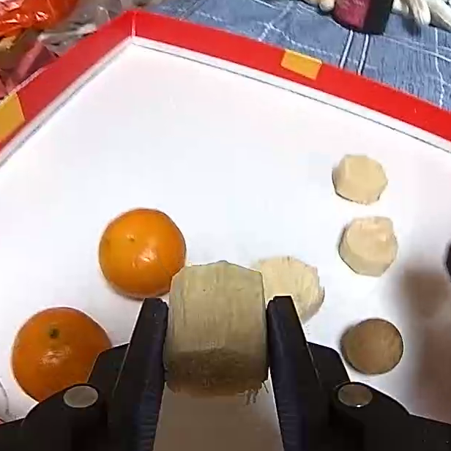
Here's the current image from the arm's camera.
<question>Would the pale cut chunk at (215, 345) turn out too wide for fingers spreading to 5 centimetres?
[A] Yes
[B] No</question>
<answer>[B]</answer>
<question>In the picture, would the tray at (220, 130) be moved right or left to get to the orange at (142, 245)?
[A] left
[B] right</question>
<answer>[A]</answer>
<question>I need the image direction: is the orange at (142, 245) up or down from the pale cut chunk in this shot?
[A] up
[B] down</question>
<answer>[A]</answer>
